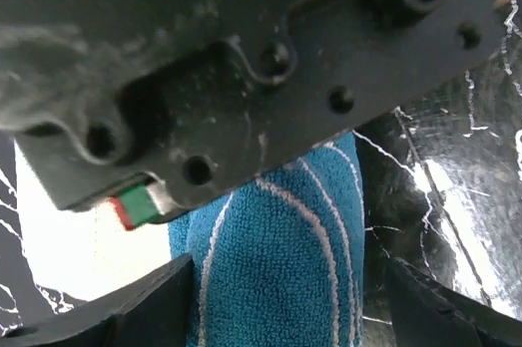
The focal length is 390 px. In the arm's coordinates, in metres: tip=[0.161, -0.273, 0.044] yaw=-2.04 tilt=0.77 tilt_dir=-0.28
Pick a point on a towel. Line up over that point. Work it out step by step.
Towel: pixel (274, 246)
Where the gripper would land: (292, 265)
Offset right in the picture ≈ -0.001 m
Offset up in the picture ≈ 0.012 m
Picture right, in the arm's axes = (cos(yaw), sin(yaw)) = (cos(-2.04), sin(-2.04)) = (-0.452, -0.892)
Picture up, in the arm's axes = (-sin(yaw), cos(yaw)) = (0.892, -0.452)
Move = offset right × picture right + offset up × picture up = -0.001 × (-0.452, -0.892) + 0.012 × (0.892, -0.452) = (0.011, -0.005) m
Goal = tip + move = (0.161, -0.273) + (0.011, -0.005) = (0.172, -0.278) m
Distance to move = √(0.011² + (-0.005)²) = 0.012 m
Lined up before moving (within 0.02 m)? 0.012 < 0.02, so yes
